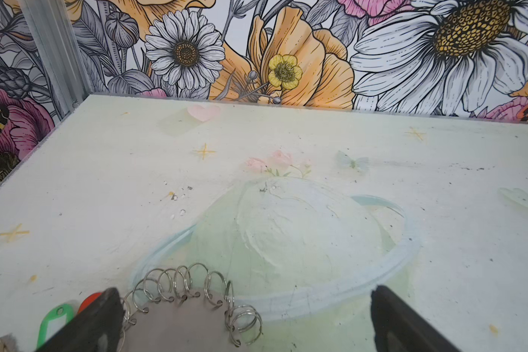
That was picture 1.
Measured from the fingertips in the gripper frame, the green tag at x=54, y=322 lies 13 centimeters to the left, 9 centimeters down and 5 centimeters forward.
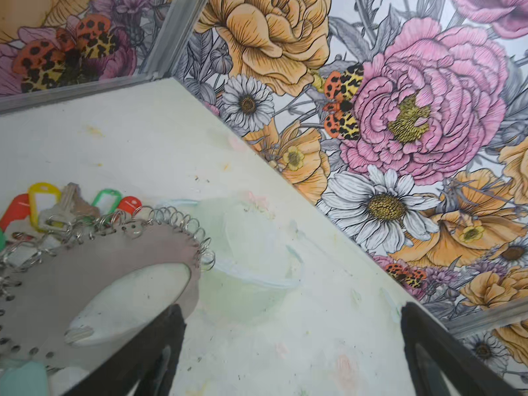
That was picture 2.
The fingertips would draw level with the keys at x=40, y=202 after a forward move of 13 centimeters.
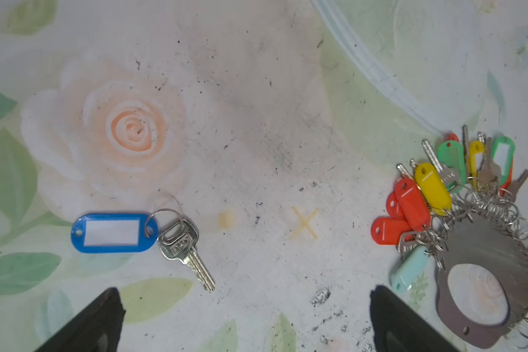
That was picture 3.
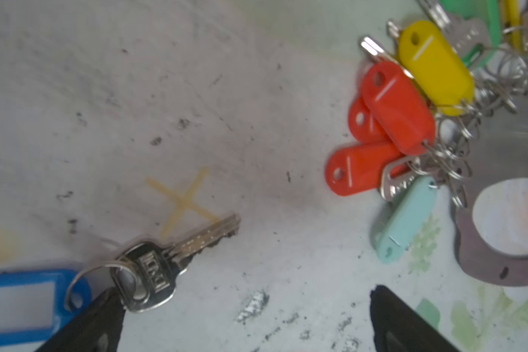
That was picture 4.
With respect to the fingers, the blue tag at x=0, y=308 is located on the left.
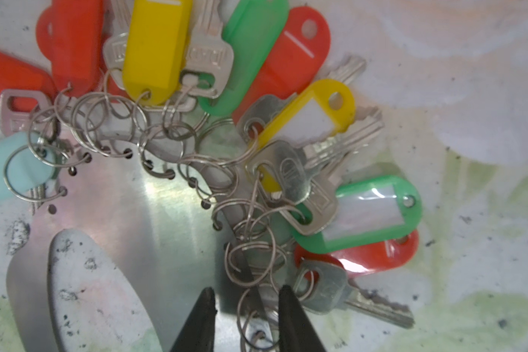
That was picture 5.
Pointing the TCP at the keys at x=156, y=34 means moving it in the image up.
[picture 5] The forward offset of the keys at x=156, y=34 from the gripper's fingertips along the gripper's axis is 4 centimeters.
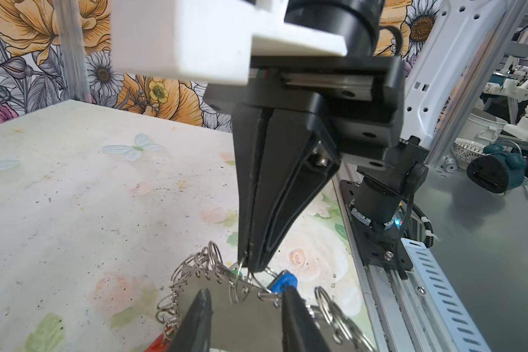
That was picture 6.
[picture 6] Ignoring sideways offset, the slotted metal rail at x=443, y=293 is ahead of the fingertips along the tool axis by 16 centimeters.
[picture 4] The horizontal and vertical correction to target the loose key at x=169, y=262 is 3 centimeters to the left and 0 centimeters up.
